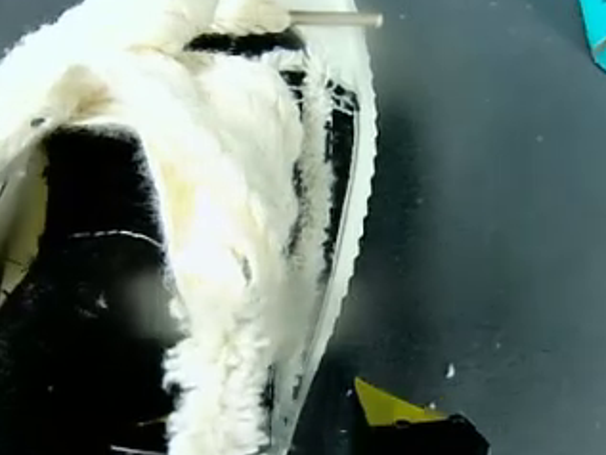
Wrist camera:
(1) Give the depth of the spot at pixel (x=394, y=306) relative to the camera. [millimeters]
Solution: About 130 mm from the camera.
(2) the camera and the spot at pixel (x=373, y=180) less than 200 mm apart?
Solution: Yep
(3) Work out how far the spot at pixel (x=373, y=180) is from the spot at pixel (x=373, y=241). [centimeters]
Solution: Around 2.0 cm.
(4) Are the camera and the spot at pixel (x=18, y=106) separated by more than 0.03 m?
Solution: Yep
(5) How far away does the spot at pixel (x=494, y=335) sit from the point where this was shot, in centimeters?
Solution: Approximately 13.2 cm.
